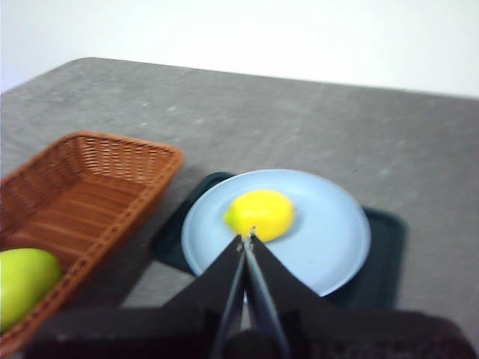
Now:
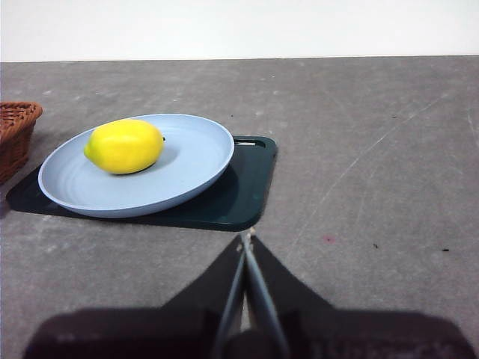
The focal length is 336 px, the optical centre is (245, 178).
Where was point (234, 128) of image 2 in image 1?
[358, 190]
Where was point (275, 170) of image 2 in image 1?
[406, 261]
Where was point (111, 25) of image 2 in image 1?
[233, 39]
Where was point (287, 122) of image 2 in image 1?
[418, 191]
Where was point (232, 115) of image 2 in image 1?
[354, 170]
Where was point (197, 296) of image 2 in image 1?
on the gripper
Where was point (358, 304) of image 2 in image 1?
out of view
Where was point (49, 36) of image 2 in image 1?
[173, 43]
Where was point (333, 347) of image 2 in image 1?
on the gripper
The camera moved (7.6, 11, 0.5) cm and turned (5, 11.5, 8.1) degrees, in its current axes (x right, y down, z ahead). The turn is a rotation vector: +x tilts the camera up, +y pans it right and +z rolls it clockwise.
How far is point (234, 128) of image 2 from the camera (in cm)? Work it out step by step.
In image 1: (358, 190)
Lens distortion: small
Without the rotation = (358, 190) rotated by (-5, -11.5, -8.1) degrees = (290, 208)
Shift in y = 208 − 128 = 80 px
Pixels from centre = 208 − 178 = 30 px
Depth = (focal length × move down − pixels from centre × move ahead) / shift = (336 × 11 − 30 × 0.5) / 80 = (3696 − 15) / 80 = 3681 / 80 = 46.0 cm
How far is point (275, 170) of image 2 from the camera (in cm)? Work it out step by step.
In image 1: (406, 261)
Lens distortion: small
Without the rotation = (406, 261) rotated by (-5, -11.5, -8.1) degrees = (343, 267)
Shift in y = 267 − 170 = 97 px
Pixels from centre = 267 − 178 = 89 px
Depth = (focal length × move down − pixels from centre × move ahead) / shift = (336 × 11 − 89 × 0.5) / 97 = (3696 − 44.5) / 97 = 3651.5 / 97 = 37.6 cm
